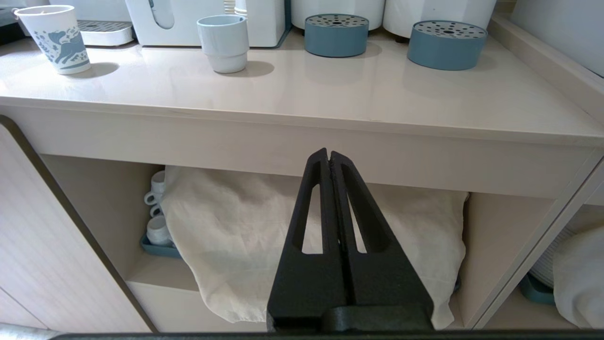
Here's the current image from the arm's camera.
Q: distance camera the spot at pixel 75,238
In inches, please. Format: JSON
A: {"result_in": 26.4}
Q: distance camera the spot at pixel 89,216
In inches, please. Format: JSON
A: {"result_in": 26.1}
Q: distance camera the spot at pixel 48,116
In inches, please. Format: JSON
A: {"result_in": 18.7}
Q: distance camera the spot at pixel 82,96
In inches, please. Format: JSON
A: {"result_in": 17.9}
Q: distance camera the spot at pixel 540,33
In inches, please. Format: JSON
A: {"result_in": 22.4}
